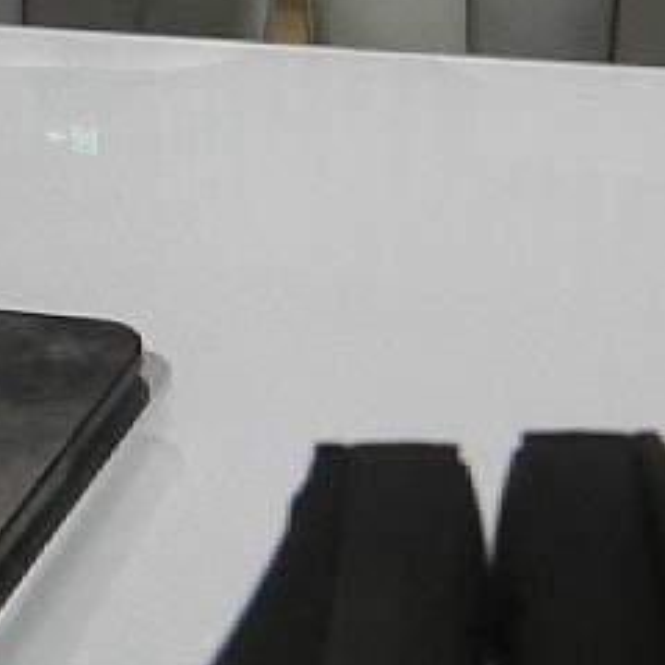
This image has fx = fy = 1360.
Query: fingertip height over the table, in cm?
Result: 20.0 cm
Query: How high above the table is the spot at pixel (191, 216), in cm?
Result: 0.0 cm
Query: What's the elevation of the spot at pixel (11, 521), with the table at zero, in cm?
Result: 4.0 cm
